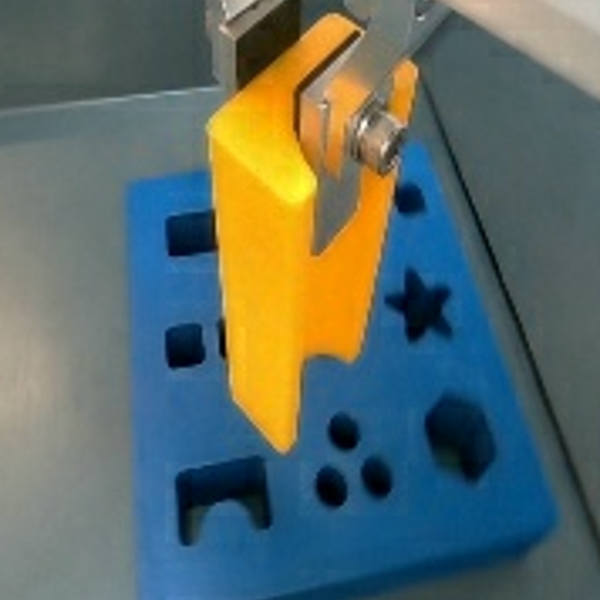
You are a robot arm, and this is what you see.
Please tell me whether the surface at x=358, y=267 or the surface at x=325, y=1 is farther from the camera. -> The surface at x=325, y=1.
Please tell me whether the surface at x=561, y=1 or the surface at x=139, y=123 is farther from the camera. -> The surface at x=139, y=123.
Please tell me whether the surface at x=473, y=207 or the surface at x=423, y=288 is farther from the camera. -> The surface at x=473, y=207.
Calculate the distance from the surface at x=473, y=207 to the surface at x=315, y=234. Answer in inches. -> 14.2 in.
